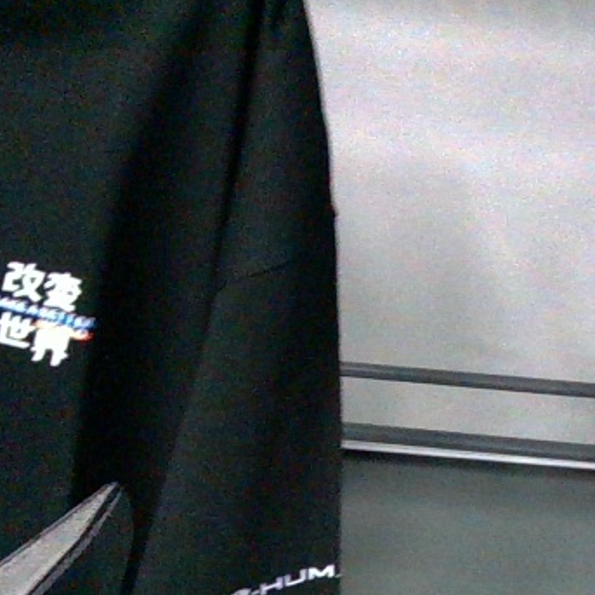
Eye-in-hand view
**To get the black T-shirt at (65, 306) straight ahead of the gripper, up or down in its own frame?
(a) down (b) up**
a

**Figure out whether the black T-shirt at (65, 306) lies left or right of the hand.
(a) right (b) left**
b

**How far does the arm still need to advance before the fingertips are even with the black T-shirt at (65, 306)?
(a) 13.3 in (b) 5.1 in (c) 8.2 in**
c

